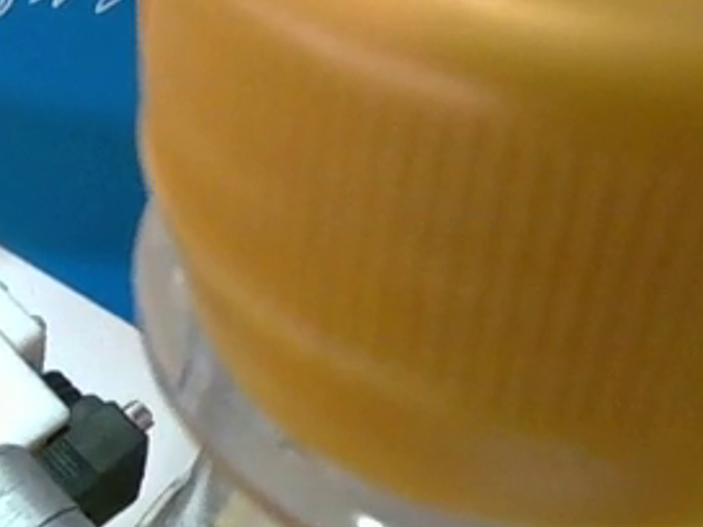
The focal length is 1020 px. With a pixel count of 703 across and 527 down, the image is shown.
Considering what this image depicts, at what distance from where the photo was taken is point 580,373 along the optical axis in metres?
0.06

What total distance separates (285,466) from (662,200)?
0.112 feet

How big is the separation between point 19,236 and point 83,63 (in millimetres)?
119

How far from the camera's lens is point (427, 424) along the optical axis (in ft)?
0.22

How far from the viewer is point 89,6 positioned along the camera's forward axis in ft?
1.88

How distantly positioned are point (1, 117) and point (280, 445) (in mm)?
560

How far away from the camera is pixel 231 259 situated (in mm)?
68

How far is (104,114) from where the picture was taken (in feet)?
2.00

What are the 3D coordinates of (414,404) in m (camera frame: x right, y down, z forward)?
(0.004, 0.009, 0.066)

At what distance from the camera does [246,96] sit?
0.202 ft

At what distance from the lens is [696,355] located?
6.0cm

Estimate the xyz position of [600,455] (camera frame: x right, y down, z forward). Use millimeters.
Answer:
(16, 12, 65)

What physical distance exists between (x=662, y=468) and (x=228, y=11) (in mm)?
40

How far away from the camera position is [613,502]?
67mm

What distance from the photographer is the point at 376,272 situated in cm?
6.1

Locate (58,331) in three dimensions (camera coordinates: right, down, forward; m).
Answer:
(-0.193, 0.045, 0.681)
